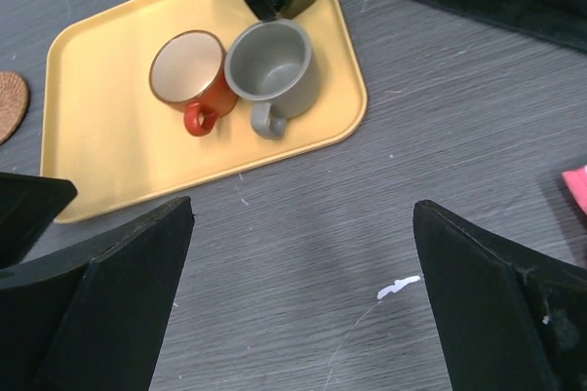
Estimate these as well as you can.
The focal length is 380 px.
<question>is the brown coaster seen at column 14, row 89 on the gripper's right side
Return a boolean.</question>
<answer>False</answer>
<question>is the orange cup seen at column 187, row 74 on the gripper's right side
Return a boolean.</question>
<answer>False</answer>
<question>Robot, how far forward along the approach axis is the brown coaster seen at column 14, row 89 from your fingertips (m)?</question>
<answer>Approx. 0.242m</answer>
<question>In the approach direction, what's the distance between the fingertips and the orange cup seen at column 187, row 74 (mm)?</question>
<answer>Approx. 164mm</answer>
